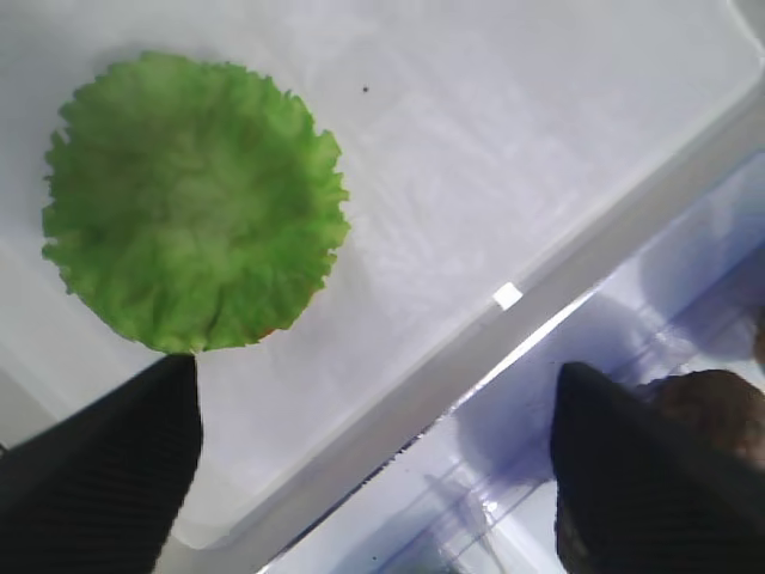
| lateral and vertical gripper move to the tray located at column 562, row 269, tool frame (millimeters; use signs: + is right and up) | (+82, -31) |
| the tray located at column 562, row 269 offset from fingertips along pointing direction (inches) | 5.7 |
